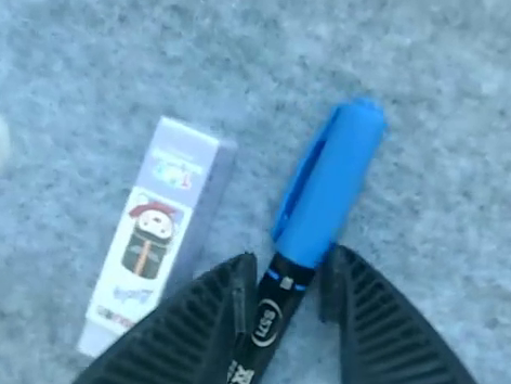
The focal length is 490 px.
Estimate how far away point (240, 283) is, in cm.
11.5
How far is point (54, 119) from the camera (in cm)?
14.4
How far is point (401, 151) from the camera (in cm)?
13.0
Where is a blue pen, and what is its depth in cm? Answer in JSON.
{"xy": [326, 183], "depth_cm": 12.7}
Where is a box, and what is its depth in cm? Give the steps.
Position in the image: (186, 167)
Edge pixels: (116, 232), (194, 261)
Size in pixels = sqrt((194 - 116)**2 + (261 - 232)**2) = 83 px
True size ~ 2.2 cm
Distance = focal length * true size / size in pixels = 490 * 2.2 / 83 = 13.0 cm
